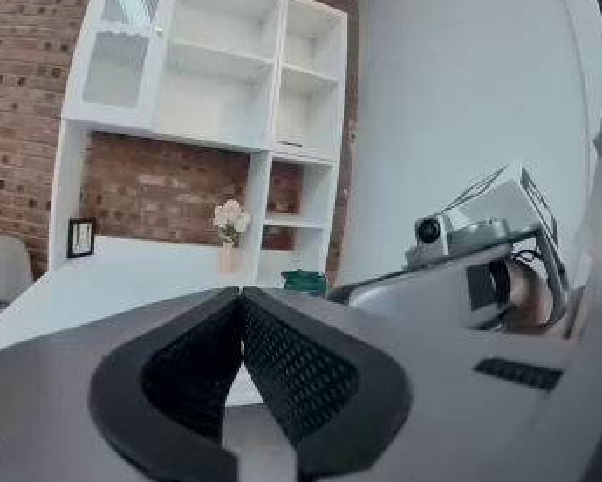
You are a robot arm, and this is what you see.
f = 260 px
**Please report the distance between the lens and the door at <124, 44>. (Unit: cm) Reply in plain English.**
Looking through the camera, the door at <124, 44> is about 54.3 cm away.

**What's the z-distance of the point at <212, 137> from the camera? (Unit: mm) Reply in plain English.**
The depth of the point at <212, 137> is 790 mm.

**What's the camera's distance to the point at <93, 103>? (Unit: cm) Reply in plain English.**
The camera sees the point at <93, 103> at a depth of 55.8 cm.

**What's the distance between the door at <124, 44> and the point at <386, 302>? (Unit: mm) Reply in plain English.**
The 3D distance between the door at <124, 44> and the point at <386, 302> comes to 947 mm.

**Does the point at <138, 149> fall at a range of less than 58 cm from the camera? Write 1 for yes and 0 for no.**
0

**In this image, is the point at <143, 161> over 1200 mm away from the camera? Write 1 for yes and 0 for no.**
0

